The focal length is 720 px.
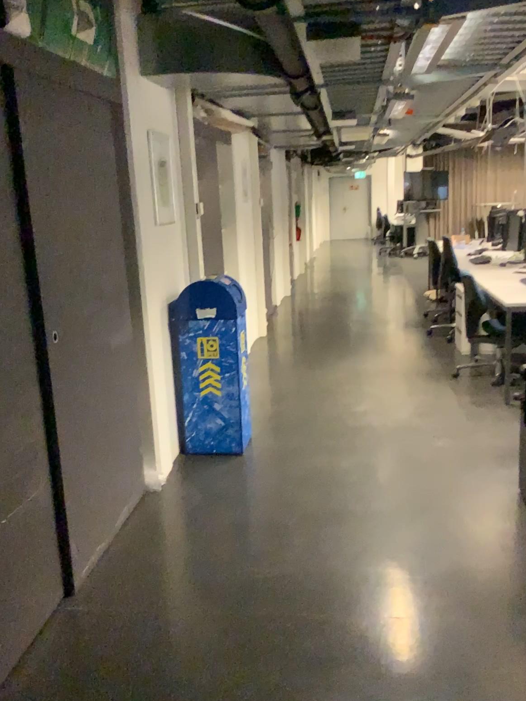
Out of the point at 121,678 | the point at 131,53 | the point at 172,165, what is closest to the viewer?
the point at 121,678

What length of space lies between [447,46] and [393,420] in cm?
250

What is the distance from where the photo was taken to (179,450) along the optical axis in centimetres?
448

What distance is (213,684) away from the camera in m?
2.33

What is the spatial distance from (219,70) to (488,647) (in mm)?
3144

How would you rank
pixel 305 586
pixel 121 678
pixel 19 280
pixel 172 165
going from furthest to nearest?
pixel 172 165
pixel 305 586
pixel 19 280
pixel 121 678

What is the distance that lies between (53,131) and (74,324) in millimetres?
765

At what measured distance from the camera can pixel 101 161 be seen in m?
3.36

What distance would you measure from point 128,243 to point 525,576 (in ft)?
8.01

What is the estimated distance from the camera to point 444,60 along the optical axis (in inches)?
136

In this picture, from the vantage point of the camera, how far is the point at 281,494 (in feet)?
12.5

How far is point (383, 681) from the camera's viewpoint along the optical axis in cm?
231

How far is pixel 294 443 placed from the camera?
4.52m

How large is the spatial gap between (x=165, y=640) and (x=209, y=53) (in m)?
2.94

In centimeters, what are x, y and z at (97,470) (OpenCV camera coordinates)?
(-74, 54, 324)

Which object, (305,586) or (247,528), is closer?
(305,586)

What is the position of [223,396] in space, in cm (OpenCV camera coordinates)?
(-24, 28, 439)

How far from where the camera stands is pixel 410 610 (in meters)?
2.70

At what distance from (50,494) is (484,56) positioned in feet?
9.18

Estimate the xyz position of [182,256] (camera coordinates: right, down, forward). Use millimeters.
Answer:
(-521, -605, 4682)

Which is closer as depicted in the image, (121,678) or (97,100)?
(121,678)

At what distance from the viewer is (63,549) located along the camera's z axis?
285 cm

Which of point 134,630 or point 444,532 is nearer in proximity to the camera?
point 134,630
